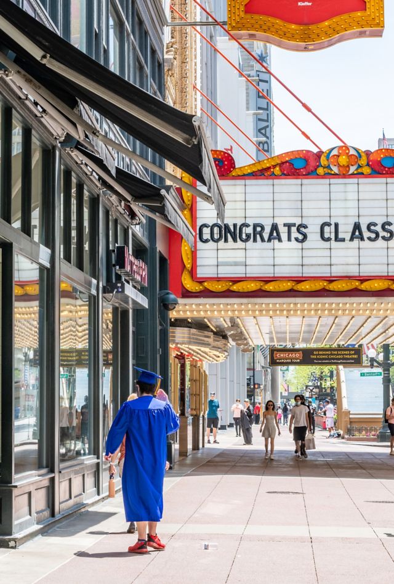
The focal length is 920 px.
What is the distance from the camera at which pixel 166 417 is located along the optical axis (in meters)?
9.35

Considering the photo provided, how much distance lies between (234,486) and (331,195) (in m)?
8.75

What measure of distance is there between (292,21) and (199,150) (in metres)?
15.4

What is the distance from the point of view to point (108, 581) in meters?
7.57

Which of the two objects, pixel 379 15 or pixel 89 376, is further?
pixel 379 15

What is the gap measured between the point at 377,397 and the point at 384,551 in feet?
132

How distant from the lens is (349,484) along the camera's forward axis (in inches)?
666

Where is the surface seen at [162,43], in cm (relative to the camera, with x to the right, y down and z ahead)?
(-85, -616, 2281)

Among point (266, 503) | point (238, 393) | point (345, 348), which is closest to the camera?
point (266, 503)

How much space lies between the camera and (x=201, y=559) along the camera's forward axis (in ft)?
28.7

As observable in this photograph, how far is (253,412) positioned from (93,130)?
55235mm

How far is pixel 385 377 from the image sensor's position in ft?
115

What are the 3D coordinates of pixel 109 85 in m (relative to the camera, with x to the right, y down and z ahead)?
(-0.72, -1.71, 7.62)

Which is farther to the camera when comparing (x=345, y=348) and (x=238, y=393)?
(x=238, y=393)

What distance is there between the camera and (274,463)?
73.5ft

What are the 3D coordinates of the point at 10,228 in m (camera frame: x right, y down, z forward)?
(-1.91, -0.65, 9.39)

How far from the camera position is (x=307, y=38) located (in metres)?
22.2

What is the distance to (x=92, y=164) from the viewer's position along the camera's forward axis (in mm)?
11977

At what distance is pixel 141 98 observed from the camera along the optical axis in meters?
7.73

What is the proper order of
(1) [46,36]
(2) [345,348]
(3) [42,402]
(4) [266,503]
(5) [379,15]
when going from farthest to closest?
(2) [345,348], (5) [379,15], (4) [266,503], (3) [42,402], (1) [46,36]

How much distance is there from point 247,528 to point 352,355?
29.3 m

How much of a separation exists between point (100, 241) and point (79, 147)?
268 centimetres
